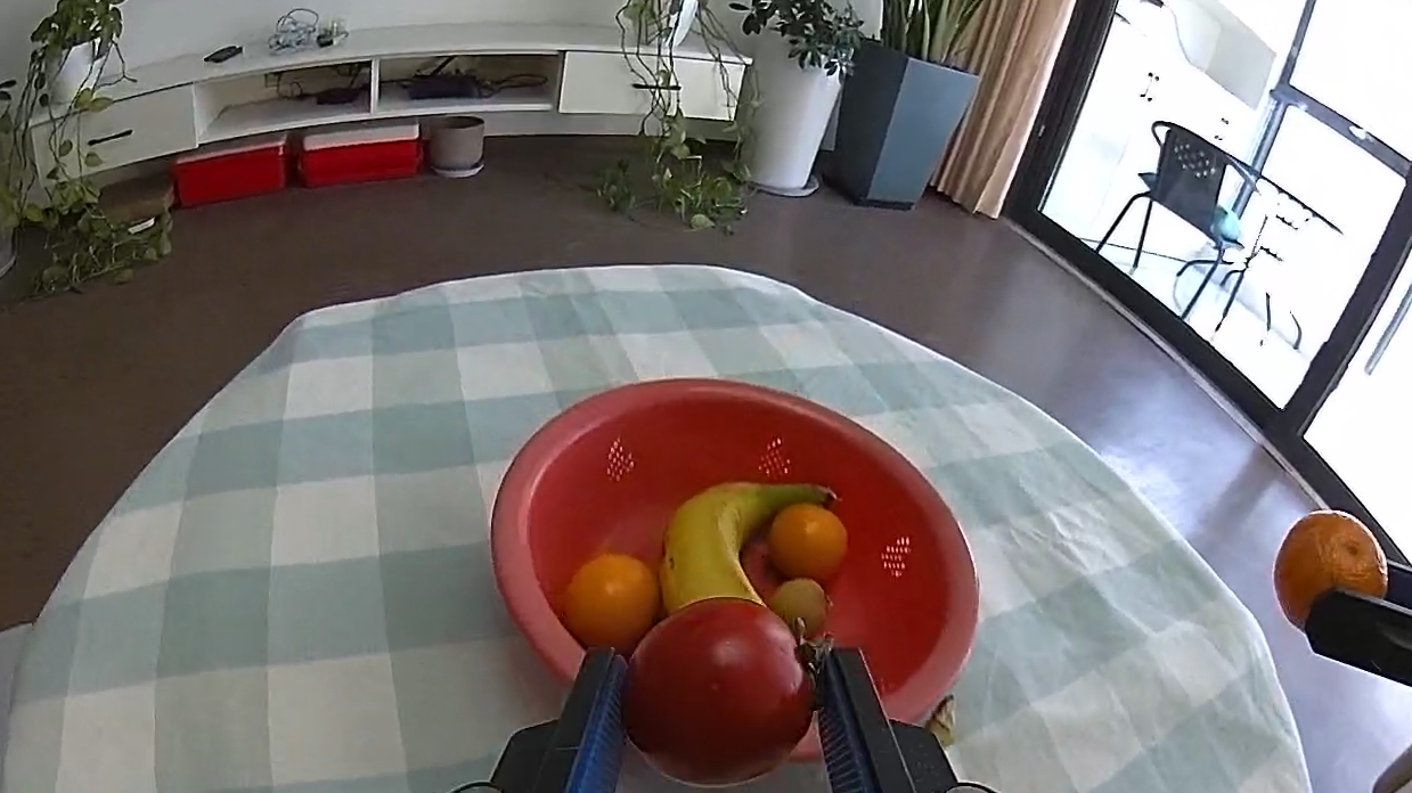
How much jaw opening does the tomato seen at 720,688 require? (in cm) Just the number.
3.1
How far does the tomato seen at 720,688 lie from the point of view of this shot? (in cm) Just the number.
10.5
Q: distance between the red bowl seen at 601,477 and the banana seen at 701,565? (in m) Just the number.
0.081
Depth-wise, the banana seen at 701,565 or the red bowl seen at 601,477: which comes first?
banana
